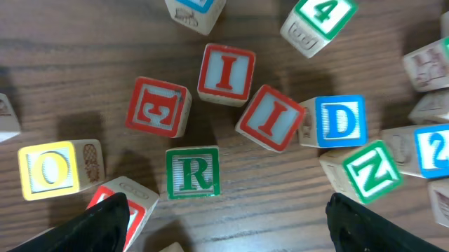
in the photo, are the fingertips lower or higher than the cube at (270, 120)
Lower.
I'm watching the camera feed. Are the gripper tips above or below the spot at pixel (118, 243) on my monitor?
Above.
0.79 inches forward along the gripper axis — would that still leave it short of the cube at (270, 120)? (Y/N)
Y.
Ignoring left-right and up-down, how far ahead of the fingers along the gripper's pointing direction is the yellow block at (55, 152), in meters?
0.034 meters.
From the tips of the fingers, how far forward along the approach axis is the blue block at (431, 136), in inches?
1.9 inches.
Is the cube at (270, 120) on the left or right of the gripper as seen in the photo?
Right.
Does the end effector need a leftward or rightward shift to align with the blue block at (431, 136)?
Right.
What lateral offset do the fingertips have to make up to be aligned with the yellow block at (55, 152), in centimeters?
9.4 centimeters to the left.
